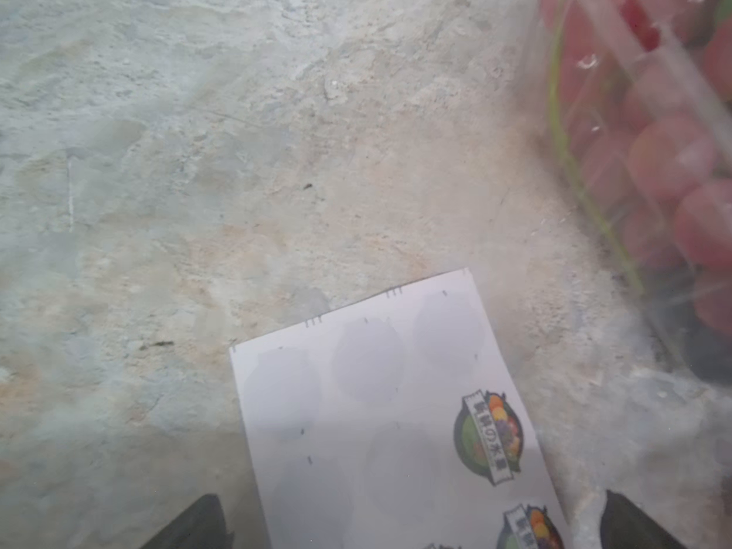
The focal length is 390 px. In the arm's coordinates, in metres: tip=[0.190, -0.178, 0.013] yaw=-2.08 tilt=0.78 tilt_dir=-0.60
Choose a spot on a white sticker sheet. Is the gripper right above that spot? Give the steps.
White sticker sheet: at (398, 444)
Going straight down, the gripper lands at: (413, 499)
Offset right in the image ≈ -0.004 m
Offset up in the image ≈ 0.013 m
Image right, in the arm's axes = (cos(yaw), sin(yaw)) = (cos(-2.08), sin(-2.08)) = (-0.487, -0.873)
Image up, in the arm's axes = (-sin(yaw), cos(yaw)) = (0.873, -0.487)
Move = offset right × image right + offset up × image up = -0.004 × (-0.487, -0.873) + 0.013 × (0.873, -0.487) = (0.013, -0.003) m
Goal = tip + move = (0.190, -0.178) + (0.013, -0.003) = (0.203, -0.181) m
Length of the move = √(0.013² + (-0.003)²) = 0.013 m
Lined up (within 0.02 m)? 0.013 < 0.02, so yes
